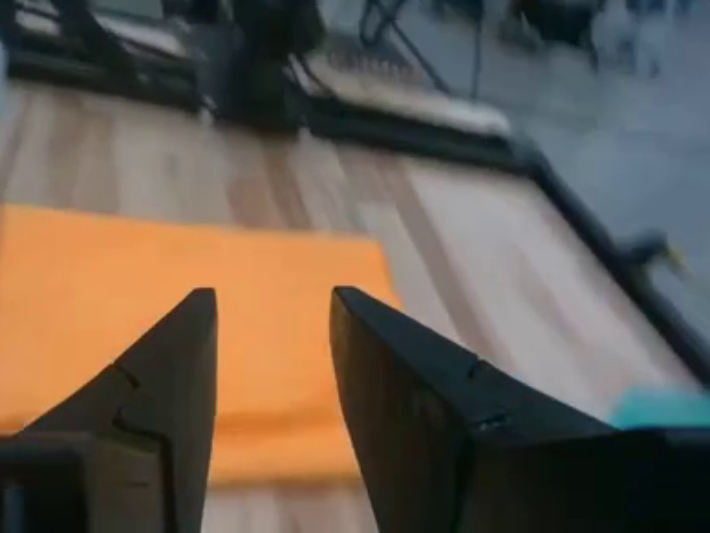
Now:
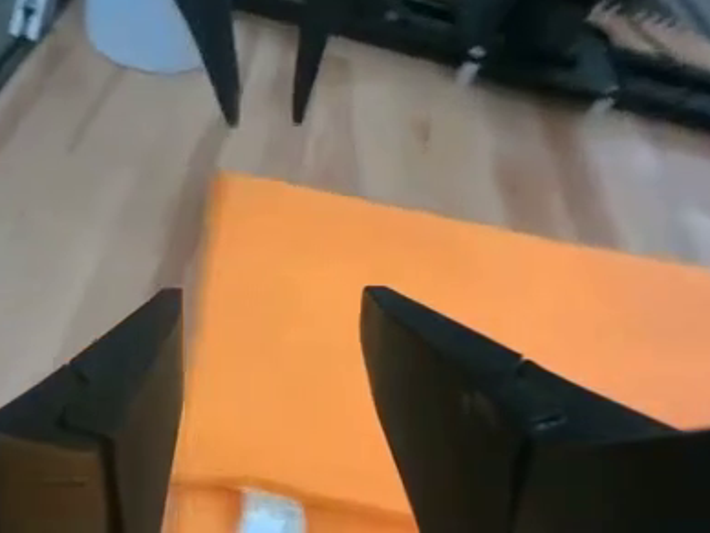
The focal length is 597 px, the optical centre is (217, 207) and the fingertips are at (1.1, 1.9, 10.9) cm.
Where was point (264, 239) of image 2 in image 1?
[42, 255]
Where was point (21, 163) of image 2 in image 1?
out of view
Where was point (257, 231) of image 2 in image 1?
[36, 250]
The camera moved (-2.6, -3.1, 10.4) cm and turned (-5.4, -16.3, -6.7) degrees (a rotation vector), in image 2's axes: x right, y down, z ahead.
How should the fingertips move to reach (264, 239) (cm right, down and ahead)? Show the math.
Match in image 1: (42, 255)
Lens distortion: small
Without the rotation = (42, 255) rotated by (5.4, 16.3, 6.7) degrees = (216, 187)
Shift in y = 187 - 239 = -52 px
Pixels from centre = 187 - 207 = -20 px
Depth = (focal length * move down - pixels from centre * move ahead) / shift = (597 * (-3.1) - (-20) * 10.4) / (-52) = (-1850.7 - (-208)) / (-52) = -1642.7 / (-52) = 31.6 cm
Right of the camera = (x - centre x) * depth / focal length = (264 - 217) * 31.6 / 597 = 2.5 cm
Down from the camera = (y - centre y) * depth / focal length = (239 - 207) * 31.6 / 597 = 1.7 cm
From the fingertips = (right, down, depth) - fingertips = (2.5, 1.7, 31.6) - (1.1, 1.9, 10.9) = (1.4, -0.2, 20.7) cm
Between the fingers? no
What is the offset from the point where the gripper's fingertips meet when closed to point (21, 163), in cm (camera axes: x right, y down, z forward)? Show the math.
Match in image 1: out of view, so can't triangulate
Estimated depth ~ 33.0 cm
Right of the camera = (x - centre x) * depth / focal length = (21 - 217) * 33.0 / 597 = -10.8 cm
Down from the camera = (y - centre y) * depth / focal length = (163 - 207) * 33.0 / 597 = -2.4 cm
From the fingertips = (right, down, depth) - fingertips = (-10.8, -2.4, 33.0) - (1.1, 1.9, 10.9) = (-11.9, -4.3, 22.1) cm
Between the fingers? no
